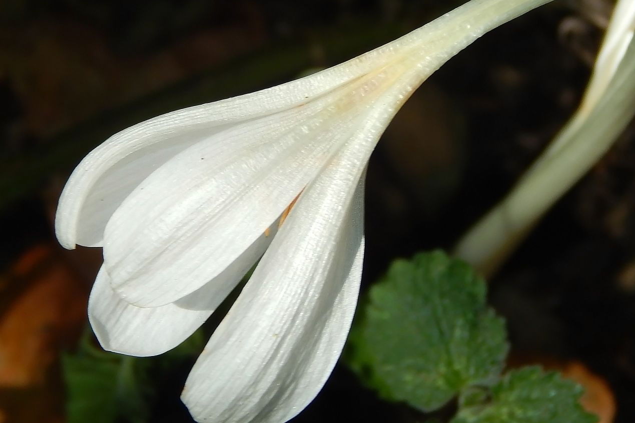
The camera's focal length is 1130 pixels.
What's the z-distance of the curved pale green stem at [583, 125] from the camera? Use a full sentence. Seen from the camera, the curved pale green stem at [583, 125] lies at a depth of 15.1 centimetres.
how wide would u say the green leaf at [428, 332] is
Use a full sentence. The green leaf at [428, 332] has a width of 2.2 centimetres.
What is the depth value of the green leaf at [428, 332]? Use a full sentence. The camera sees the green leaf at [428, 332] at a depth of 15.9 centimetres.
How far does the curved pale green stem at [583, 125] sit from the green leaf at [428, 332]? Use a full sentence. Measured point to point, the green leaf at [428, 332] and the curved pale green stem at [583, 125] are 3.6 centimetres apart.
